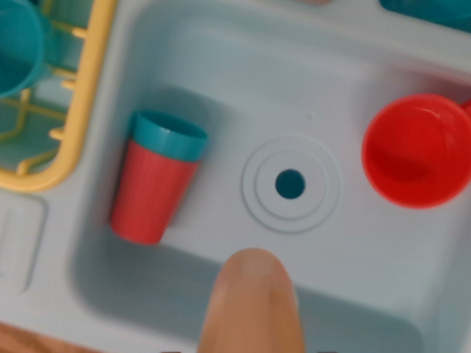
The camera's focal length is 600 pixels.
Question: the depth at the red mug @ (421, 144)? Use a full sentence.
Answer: The distance between the lens and the red mug @ (421, 144) is 345 mm.

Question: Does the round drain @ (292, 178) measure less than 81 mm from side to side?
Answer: Yes

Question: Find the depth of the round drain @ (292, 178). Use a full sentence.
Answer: The camera's distance to the round drain @ (292, 178) comes out to 360 mm.

